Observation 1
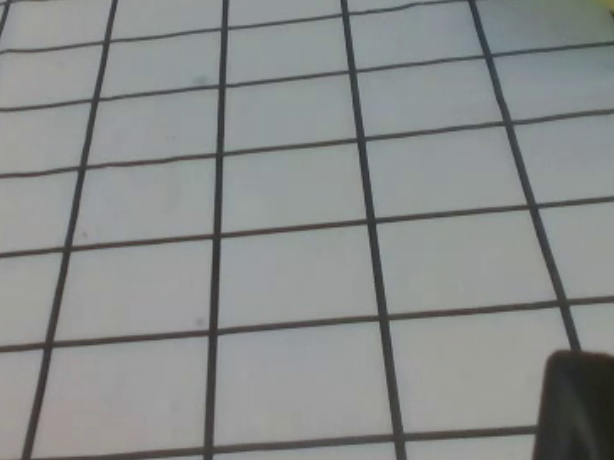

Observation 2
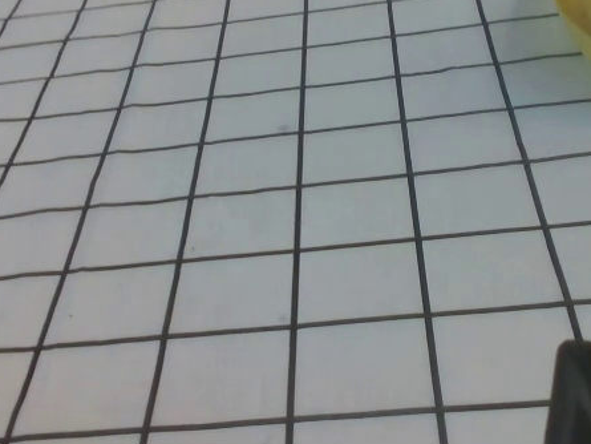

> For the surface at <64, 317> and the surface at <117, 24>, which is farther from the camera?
My answer is the surface at <117, 24>.
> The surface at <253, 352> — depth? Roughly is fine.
29 cm or so.
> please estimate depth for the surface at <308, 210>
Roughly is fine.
Roughly 34 cm from the viewpoint.
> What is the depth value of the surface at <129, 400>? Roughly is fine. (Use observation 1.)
I'd estimate 28 cm.
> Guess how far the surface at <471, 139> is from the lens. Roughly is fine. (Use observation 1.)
It's roughly 35 cm from the lens.
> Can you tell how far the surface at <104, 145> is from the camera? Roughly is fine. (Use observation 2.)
40 cm, roughly.
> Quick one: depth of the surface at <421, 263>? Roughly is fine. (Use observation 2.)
The depth is 31 cm.
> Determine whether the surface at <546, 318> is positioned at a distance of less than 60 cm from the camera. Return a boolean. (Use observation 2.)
true
